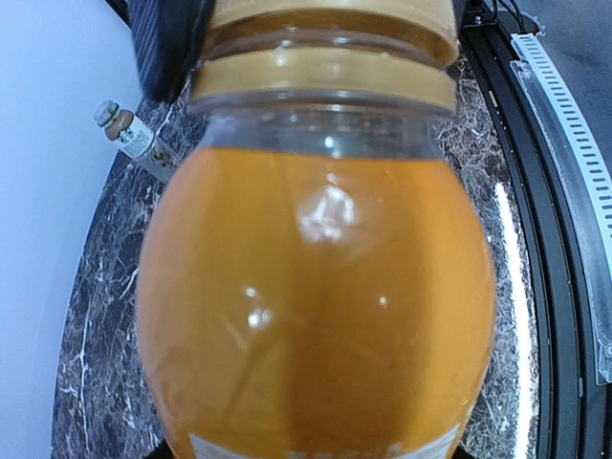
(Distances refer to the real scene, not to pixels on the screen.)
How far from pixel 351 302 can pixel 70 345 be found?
24.05 inches

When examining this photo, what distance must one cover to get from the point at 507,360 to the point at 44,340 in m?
0.705

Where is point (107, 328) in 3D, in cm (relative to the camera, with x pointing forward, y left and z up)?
(43.5, 29.5, -15.2)

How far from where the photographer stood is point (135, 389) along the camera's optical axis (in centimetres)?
36.8

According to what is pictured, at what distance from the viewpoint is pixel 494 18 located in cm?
38.3

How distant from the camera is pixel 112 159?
26.21 inches

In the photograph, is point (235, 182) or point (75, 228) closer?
point (235, 182)

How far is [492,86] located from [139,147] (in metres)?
0.498

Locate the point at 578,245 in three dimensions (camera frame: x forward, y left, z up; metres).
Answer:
(0.237, -0.271, -0.014)

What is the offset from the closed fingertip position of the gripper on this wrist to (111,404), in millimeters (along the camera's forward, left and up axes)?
(282, 271, -196)

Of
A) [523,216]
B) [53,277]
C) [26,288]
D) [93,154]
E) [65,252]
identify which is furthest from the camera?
[93,154]

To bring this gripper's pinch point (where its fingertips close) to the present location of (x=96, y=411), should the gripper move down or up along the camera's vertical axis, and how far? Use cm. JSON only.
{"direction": "down", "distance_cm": 22.0}

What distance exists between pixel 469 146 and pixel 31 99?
0.756 meters

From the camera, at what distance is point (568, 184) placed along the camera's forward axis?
0.261 m

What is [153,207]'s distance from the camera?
1.642ft

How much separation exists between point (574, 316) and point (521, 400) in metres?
0.090

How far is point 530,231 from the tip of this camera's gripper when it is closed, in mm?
289

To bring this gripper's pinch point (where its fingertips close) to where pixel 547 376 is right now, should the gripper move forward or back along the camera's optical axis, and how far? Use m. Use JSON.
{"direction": "forward", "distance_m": 0.117}

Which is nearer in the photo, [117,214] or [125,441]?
[125,441]

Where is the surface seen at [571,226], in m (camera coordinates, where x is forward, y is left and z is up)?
(0.247, -0.271, 0.004)

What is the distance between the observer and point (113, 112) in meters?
0.385

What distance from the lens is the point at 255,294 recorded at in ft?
0.157

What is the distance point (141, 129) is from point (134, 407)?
1.275 feet

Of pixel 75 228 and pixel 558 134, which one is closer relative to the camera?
pixel 558 134

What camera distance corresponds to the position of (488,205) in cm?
29.5

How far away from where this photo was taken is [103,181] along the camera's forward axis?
63.9 cm

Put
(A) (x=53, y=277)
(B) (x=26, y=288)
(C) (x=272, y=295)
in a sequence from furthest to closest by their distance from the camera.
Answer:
(A) (x=53, y=277), (B) (x=26, y=288), (C) (x=272, y=295)
